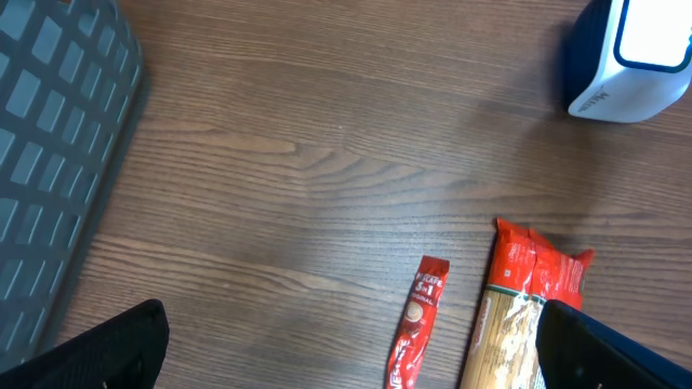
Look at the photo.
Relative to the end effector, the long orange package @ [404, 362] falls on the right.
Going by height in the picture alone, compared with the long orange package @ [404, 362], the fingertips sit higher.
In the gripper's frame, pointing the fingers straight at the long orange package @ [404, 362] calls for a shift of 0.050 m right and 0.193 m down.
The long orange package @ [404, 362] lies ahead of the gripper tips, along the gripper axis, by 0.139 m.
